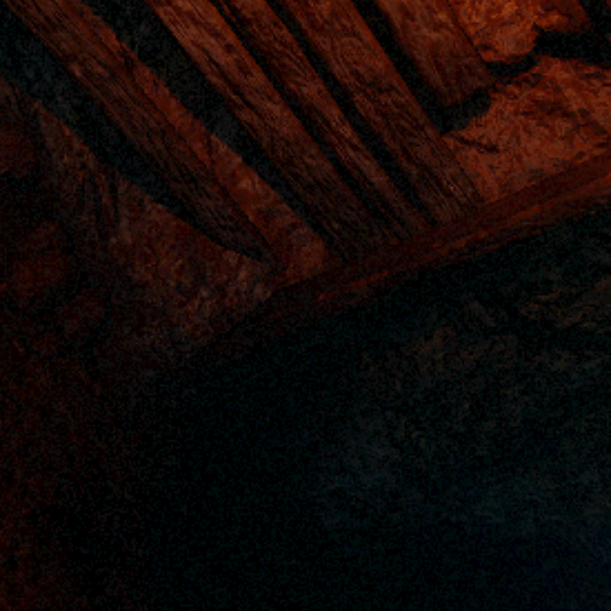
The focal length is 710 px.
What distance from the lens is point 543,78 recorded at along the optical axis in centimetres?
308

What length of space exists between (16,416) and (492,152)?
2.50 metres

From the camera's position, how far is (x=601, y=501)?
540 cm

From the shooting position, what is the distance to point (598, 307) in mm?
3894

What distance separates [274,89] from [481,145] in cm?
97

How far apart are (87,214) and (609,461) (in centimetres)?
374

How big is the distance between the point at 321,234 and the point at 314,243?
58 mm

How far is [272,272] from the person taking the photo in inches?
147

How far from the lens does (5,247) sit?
351cm

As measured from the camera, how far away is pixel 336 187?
337cm

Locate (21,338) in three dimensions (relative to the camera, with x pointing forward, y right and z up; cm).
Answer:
(339, -141, -15)

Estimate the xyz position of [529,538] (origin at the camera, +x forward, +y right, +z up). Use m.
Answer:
(5.95, 1.71, -1.78)

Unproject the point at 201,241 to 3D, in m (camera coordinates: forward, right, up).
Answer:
(3.69, -0.56, 0.35)

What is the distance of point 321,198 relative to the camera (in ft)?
11.2

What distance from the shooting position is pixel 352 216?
3.46m

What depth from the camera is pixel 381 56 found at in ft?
9.59
